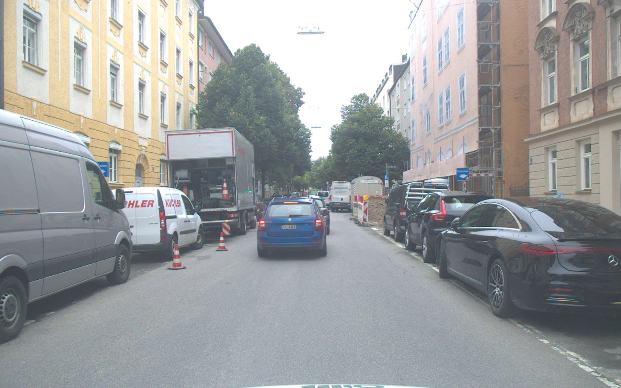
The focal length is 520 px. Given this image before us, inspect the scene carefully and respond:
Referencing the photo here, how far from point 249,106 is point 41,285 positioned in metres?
31.1

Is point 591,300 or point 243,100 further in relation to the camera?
point 243,100

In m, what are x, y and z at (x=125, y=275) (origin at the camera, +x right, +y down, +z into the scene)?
(-3.49, 1.48, 9.61)

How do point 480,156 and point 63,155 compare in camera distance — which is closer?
point 63,155

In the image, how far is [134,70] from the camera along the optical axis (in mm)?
28044

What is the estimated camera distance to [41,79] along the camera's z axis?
1874 cm

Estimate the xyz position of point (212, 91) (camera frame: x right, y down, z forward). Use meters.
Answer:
(-7.39, -6.79, 37.67)

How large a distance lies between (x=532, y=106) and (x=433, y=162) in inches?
552

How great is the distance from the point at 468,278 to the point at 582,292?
10.8 feet

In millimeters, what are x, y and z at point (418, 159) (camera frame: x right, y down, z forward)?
(8388, -2437, 42461)

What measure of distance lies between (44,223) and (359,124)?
162 feet

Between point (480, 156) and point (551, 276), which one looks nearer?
point (551, 276)

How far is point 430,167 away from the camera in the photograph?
34.4 m

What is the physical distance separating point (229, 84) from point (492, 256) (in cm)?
3191

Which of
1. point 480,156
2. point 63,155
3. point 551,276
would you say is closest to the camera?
point 551,276

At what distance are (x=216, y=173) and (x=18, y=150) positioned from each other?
15.0 meters

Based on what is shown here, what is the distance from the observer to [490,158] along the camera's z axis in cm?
2942

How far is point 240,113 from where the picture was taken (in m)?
36.1

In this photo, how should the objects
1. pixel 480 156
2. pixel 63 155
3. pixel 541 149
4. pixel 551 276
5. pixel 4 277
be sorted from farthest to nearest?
pixel 480 156 → pixel 541 149 → pixel 63 155 → pixel 551 276 → pixel 4 277

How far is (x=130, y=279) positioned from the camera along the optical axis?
9.83m

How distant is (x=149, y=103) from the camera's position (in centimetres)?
3047

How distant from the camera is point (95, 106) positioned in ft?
76.1

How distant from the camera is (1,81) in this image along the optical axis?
16275mm
